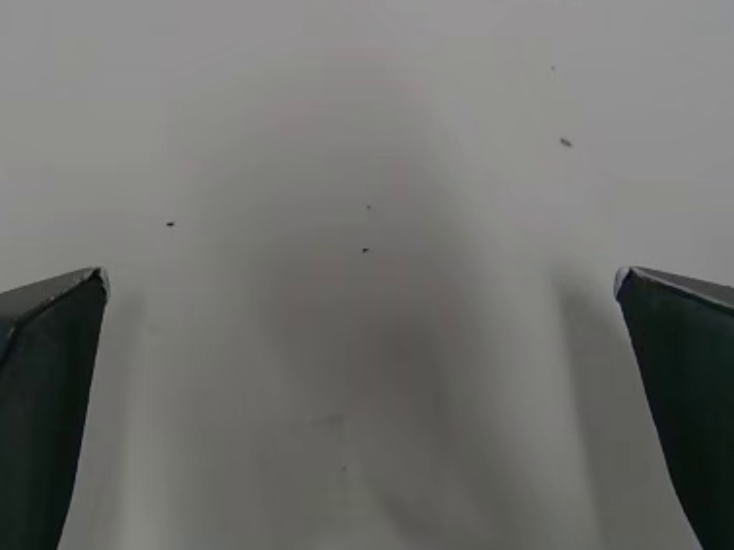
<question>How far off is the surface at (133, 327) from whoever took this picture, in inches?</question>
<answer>Depth: 5 inches.</answer>
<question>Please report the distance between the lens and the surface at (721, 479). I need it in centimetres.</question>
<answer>Estimated at 8 centimetres.</answer>
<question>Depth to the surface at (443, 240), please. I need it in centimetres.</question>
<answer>Approximately 13 centimetres.</answer>
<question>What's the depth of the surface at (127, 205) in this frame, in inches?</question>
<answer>5 inches.</answer>
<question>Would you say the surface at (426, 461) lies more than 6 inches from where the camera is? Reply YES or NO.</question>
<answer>NO.</answer>
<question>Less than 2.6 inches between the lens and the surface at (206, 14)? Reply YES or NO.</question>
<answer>NO.</answer>
